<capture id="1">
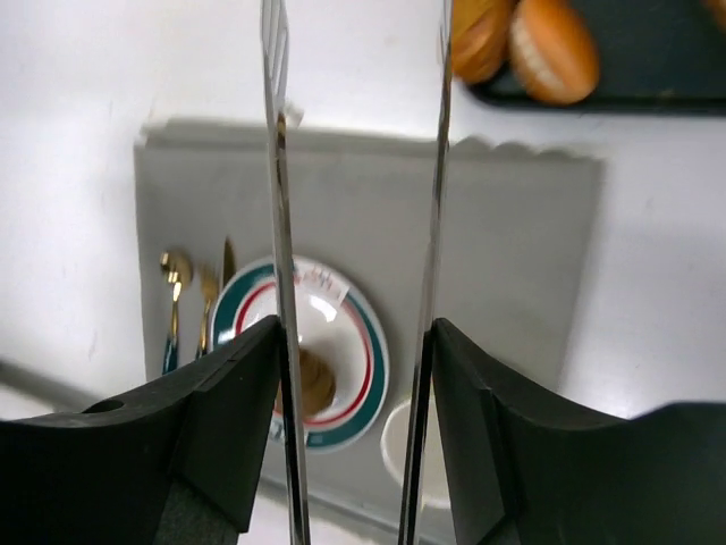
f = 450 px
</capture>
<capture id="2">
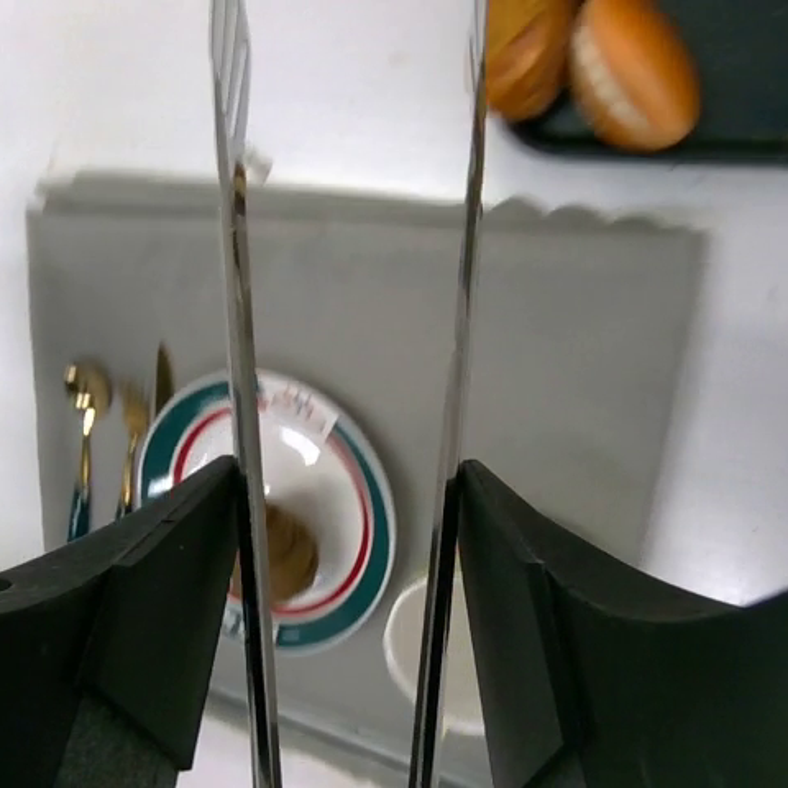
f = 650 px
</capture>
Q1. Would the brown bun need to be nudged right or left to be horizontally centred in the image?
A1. left

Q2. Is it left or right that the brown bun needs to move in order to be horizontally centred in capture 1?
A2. left

